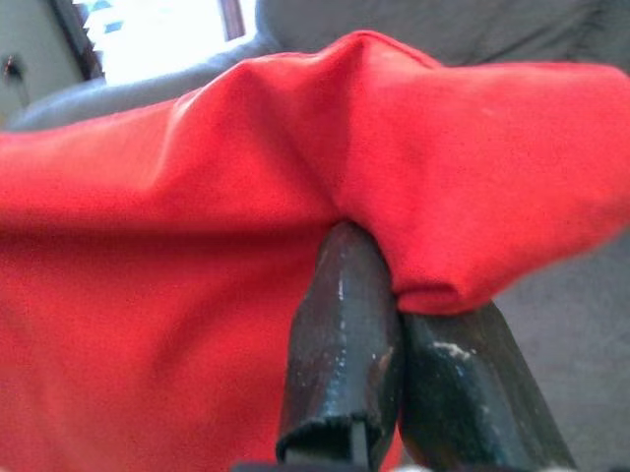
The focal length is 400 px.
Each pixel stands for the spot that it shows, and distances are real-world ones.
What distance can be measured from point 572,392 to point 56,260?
395 mm

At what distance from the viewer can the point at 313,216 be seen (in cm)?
8.6

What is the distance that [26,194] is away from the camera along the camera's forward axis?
9.5 centimetres

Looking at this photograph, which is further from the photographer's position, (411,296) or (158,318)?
(158,318)

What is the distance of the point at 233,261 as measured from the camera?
9.9 centimetres

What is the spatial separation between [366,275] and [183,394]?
0.068 metres

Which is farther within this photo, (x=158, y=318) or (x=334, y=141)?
(x=158, y=318)

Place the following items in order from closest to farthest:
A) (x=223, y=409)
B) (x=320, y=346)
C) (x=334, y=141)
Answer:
(x=320, y=346), (x=334, y=141), (x=223, y=409)

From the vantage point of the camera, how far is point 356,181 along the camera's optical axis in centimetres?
7.5

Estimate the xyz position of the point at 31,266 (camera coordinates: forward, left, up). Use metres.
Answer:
(0.109, 0.079, -0.011)

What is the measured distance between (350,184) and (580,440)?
0.362 m

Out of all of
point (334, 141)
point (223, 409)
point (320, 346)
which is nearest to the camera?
point (320, 346)

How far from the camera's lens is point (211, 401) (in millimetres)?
101

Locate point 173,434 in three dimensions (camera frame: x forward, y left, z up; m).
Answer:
(0.104, 0.037, -0.055)

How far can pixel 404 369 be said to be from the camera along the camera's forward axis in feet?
0.198

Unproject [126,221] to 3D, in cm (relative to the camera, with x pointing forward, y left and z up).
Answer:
(9.1, 4.3, 0.1)

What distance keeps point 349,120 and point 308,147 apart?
0.035ft

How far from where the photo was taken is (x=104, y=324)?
10.6 centimetres

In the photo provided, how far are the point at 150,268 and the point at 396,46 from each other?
0.258ft

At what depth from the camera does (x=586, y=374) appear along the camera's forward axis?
1.135 ft

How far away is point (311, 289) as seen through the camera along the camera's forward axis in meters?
0.067

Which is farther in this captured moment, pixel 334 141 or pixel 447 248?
pixel 334 141

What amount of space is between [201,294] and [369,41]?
70mm
